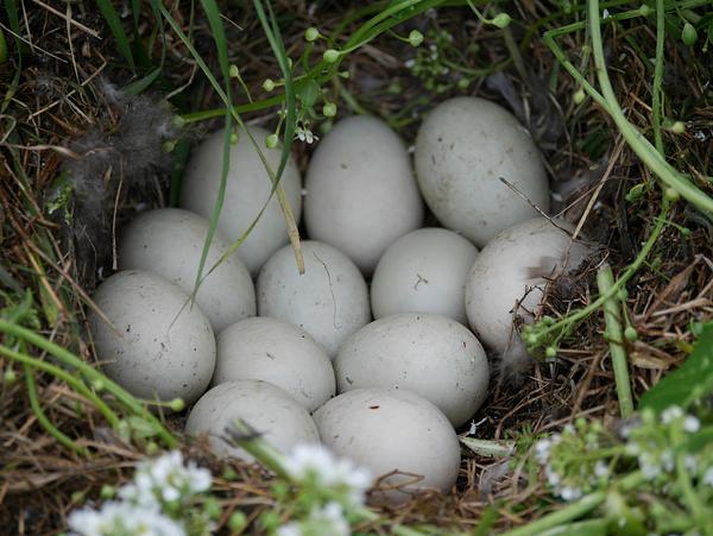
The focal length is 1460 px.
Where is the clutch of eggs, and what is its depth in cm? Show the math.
Position in the image: (333, 290)
Opposite edges: (105, 369), (561, 229)
Span in the image = √((561 - 105)² + (369 - 229)²) = 477 px
True span ≈ 17.0 cm
Depth = focal length · true span / span in the image = 1460 · 17.0 / 477 = 52.0 cm
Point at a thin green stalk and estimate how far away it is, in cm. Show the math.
Position in the image: (616, 341)
Opposite edges: (604, 264), (628, 417)
Span in the image = √((628 - 604)² + (417 - 264)²) = 155 px
True span ≈ 4.7 cm
Depth = focal length · true span / span in the image = 1460 · 4.7 / 155 = 44.3 cm
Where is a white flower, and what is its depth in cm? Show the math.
Position in the image: (165, 480)
Opposite edges: (119, 491), (209, 472)
Span in the image = √((209 - 119)² + (491 - 472)²) = 92 px
True span ≈ 2.4 cm
Depth = focal length · true span / span in the image = 1460 · 2.4 / 92 = 38.1 cm
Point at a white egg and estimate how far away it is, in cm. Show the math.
Position in the image: (361, 190)
Opposite edges: (360, 115), (364, 272)
Span in the image = √((364 - 360)² + (272 - 115)²) = 157 px
True span ≈ 6.1 cm
Depth = focal length · true span / span in the image = 1460 · 6.1 / 157 = 56.7 cm
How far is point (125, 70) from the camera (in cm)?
52.3
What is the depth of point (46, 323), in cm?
44.5
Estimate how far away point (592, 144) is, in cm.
54.9
